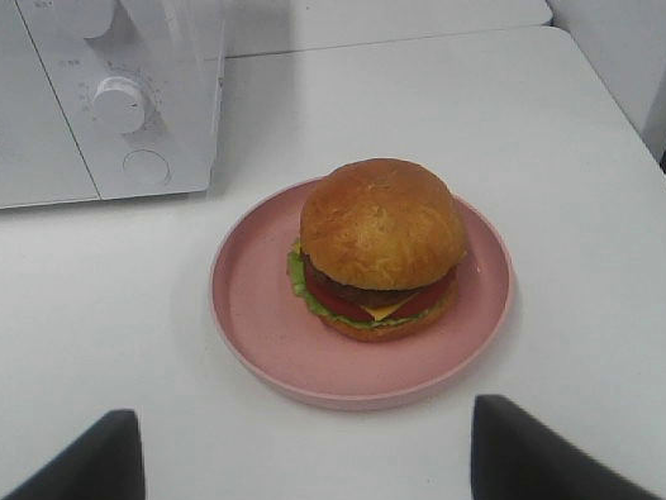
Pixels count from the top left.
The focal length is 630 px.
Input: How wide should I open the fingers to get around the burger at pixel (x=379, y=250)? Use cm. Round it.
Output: 10 cm.
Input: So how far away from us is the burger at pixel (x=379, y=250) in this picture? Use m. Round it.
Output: 0.37 m.
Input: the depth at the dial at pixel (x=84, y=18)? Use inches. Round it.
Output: 16 in.
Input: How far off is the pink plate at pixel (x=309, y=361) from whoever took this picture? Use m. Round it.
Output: 0.42 m.
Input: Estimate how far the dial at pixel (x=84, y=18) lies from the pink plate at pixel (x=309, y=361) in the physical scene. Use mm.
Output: 261 mm.
